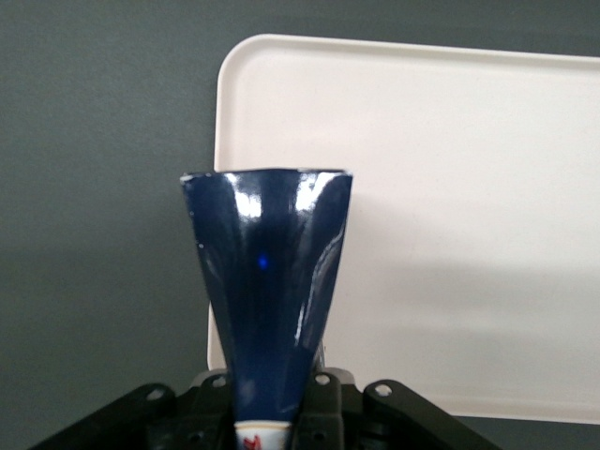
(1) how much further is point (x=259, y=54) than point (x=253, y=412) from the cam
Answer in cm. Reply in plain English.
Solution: Subtracting the depth of point (x=253, y=412) from that of point (x=259, y=54) gives 12.3cm.
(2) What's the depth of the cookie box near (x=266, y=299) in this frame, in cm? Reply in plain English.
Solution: From the viewpoint of this photo, the cookie box near (x=266, y=299) is 9.7cm away.
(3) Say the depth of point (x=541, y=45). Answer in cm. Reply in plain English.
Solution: The z-distance from the camera to point (x=541, y=45) is 22.7cm.
